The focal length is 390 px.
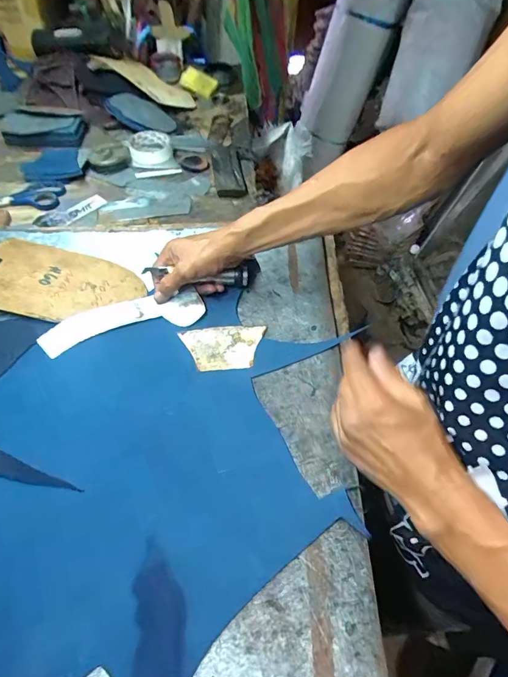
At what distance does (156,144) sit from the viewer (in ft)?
2.69

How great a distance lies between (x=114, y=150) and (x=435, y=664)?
1445 millimetres

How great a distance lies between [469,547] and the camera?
25.5cm

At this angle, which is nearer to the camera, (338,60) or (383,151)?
(383,151)

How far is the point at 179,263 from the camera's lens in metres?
0.50

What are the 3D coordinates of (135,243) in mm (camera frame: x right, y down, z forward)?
(-192, -151, 637)

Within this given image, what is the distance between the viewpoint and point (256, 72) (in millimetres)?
1073

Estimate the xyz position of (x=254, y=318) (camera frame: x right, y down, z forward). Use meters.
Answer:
(0.001, -0.026, 0.536)

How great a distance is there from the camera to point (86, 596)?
0.34m

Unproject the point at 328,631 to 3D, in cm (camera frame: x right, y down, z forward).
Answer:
(6.6, 26.0, 32.7)

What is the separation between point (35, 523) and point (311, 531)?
27.4cm

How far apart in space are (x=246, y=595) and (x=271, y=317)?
0.33 metres

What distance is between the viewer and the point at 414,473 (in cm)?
28.5

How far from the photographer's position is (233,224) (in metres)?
0.48

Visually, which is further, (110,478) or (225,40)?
(225,40)

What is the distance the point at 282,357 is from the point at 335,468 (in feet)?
0.49

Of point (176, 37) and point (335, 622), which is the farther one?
point (176, 37)

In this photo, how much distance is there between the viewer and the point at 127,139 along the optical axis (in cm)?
83.8

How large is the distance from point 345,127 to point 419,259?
2.614 ft

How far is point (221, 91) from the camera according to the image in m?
1.02

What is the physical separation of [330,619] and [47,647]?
24.9cm

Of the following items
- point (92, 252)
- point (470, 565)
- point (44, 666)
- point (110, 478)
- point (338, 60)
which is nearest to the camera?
point (470, 565)

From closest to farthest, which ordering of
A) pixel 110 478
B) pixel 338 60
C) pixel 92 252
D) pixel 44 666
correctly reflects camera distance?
pixel 44 666, pixel 110 478, pixel 92 252, pixel 338 60
